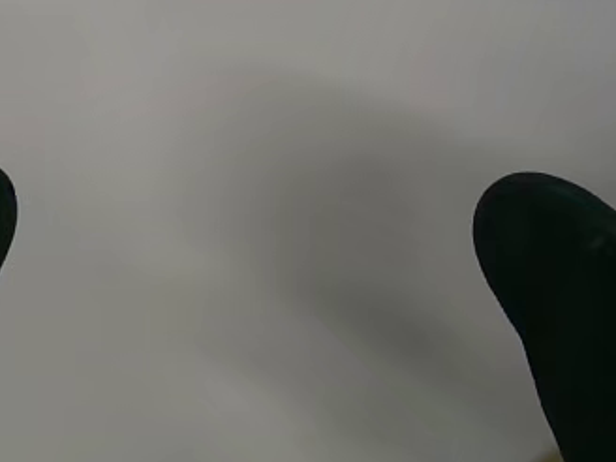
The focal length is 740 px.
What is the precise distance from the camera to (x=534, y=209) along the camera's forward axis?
0.307 ft

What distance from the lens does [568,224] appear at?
0.292 feet

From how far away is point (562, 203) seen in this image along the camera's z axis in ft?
0.299

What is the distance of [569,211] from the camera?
90 mm
